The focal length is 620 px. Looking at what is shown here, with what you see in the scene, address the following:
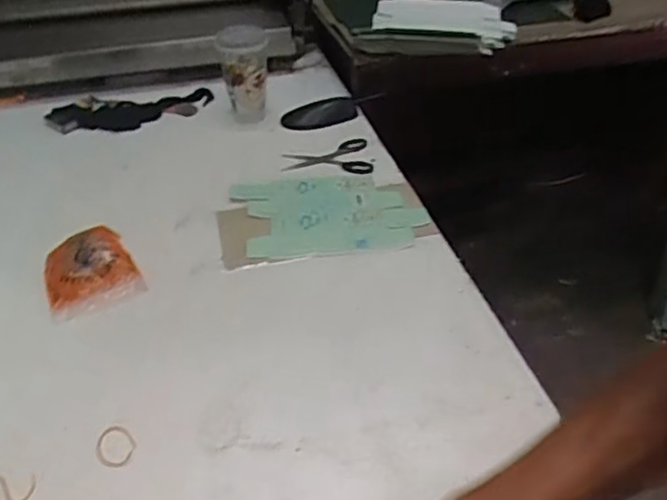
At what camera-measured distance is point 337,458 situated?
1.881ft

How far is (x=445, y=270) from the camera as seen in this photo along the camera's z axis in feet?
2.506

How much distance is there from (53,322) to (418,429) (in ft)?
1.421

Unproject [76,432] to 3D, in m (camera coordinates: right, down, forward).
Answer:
(-0.247, 0.176, 0.591)

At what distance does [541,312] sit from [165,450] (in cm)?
133.7

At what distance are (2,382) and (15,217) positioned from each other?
374mm

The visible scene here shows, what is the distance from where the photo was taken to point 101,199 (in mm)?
939

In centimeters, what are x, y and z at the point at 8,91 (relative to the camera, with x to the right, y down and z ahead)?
(-64.2, -31.3, 121.6)

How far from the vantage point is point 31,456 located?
57.0 cm

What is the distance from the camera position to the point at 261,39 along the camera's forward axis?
3.697 ft

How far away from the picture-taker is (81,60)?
1310 millimetres

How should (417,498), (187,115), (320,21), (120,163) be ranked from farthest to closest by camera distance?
(320,21) → (187,115) → (120,163) → (417,498)

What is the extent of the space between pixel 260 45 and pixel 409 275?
1.936 ft

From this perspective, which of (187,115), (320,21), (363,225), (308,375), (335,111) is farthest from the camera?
(320,21)

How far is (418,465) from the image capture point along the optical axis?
0.569 metres

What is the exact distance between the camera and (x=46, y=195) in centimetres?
95.4

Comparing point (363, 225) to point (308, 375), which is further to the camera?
point (363, 225)

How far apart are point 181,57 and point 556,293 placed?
1.169 meters

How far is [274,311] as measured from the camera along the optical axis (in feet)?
2.371

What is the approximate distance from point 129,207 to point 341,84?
1.999 ft

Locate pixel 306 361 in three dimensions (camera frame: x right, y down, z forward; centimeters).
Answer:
(-2.9, 12.0, 66.1)

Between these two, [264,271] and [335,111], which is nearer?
[264,271]

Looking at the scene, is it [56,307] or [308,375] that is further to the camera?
[56,307]
